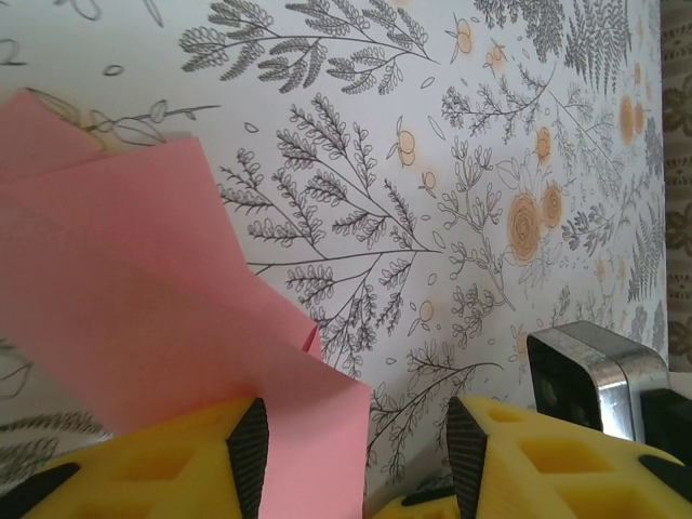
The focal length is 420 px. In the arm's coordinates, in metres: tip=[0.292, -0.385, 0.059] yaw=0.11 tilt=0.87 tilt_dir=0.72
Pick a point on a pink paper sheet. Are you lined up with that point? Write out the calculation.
Pink paper sheet: pixel (141, 335)
Where the gripper would land, going straight down: (318, 400)
Gap right in the image ≈ -0.038 m
Gap up in the image ≈ 0.019 m
Image right, in the arm's axes = (cos(yaw), sin(yaw)) = (cos(0.11), sin(0.11)) = (0.994, 0.110)
Image up, in the arm's axes = (-sin(yaw), cos(yaw)) = (-0.110, 0.994)
Move = gap right × image right + gap up × image up = -0.038 × (0.994, 0.110) + 0.019 × (-0.110, 0.994) = (-0.040, 0.015) m
New position = tip + move = (0.292, -0.385) + (-0.040, 0.015) = (0.252, -0.370) m
Length of the move = √((-0.040)² + 0.015²) = 0.043 m
Lined up (within 0.02 m)? 0.043 ≥ 0.02, so no
